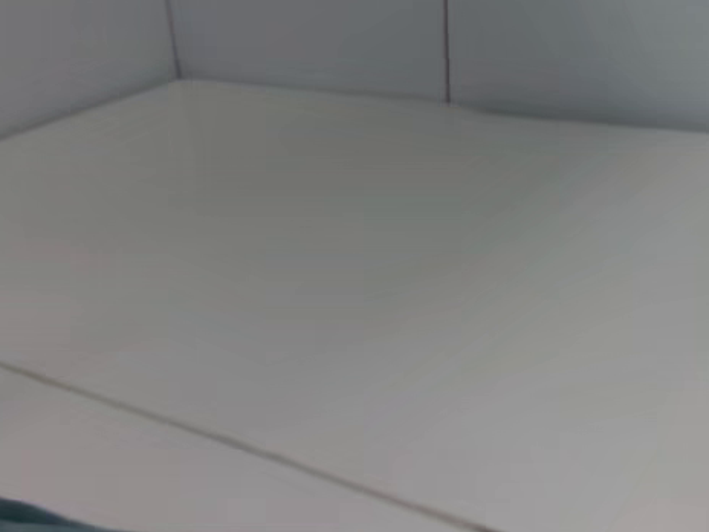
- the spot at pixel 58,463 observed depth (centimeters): 45.1
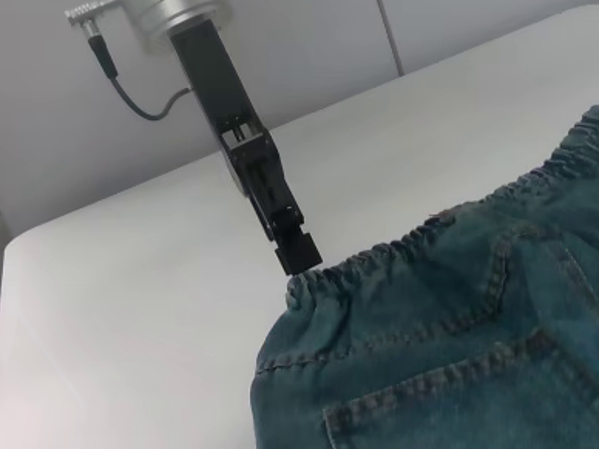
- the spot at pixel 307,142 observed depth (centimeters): 79.3
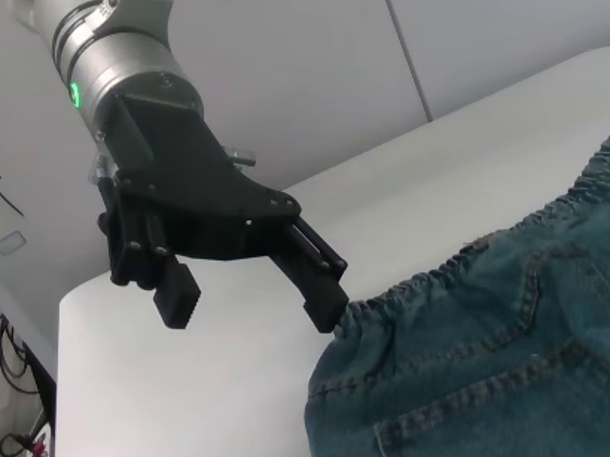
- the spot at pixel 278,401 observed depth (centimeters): 52.4
